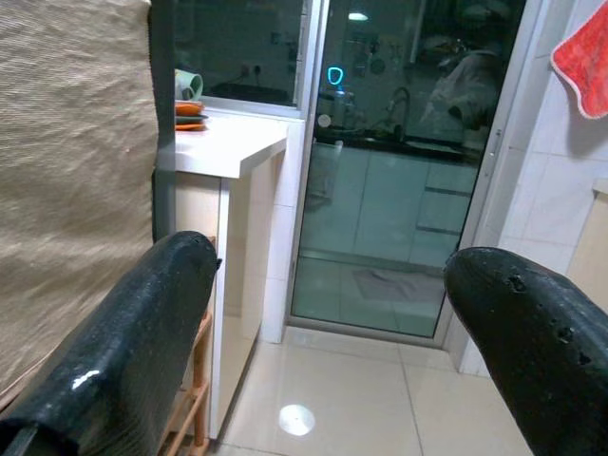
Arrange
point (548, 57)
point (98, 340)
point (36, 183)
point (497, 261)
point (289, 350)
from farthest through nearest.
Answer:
point (289, 350), point (548, 57), point (36, 183), point (497, 261), point (98, 340)

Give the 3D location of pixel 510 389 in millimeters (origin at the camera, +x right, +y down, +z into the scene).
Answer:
(42, 34, 77)

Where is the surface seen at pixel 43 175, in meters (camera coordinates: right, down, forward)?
(-0.212, -0.040, 0.311)

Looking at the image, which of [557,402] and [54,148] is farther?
[54,148]

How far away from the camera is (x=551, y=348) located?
0.066 m

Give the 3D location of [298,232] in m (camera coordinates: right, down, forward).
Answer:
(-0.013, 0.026, 1.222)

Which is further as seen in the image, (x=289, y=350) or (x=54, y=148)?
(x=289, y=350)

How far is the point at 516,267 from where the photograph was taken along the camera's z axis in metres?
0.078

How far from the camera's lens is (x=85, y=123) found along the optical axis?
34.6 centimetres

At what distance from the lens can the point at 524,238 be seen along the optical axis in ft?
3.440

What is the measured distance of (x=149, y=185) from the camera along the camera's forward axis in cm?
47.1

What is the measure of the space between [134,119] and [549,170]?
992mm

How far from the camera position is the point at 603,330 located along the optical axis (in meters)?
0.061

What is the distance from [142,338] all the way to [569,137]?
1.148 m

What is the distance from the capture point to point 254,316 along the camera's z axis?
1120mm

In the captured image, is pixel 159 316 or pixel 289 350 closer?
pixel 159 316

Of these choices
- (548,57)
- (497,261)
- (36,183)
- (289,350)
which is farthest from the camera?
(289,350)

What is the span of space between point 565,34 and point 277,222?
86.6 cm

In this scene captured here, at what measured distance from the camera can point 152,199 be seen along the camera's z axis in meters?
0.482

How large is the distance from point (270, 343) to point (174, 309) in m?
1.278

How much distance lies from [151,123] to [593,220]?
107.1cm

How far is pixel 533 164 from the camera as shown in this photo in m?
0.982

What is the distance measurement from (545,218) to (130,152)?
102.6cm
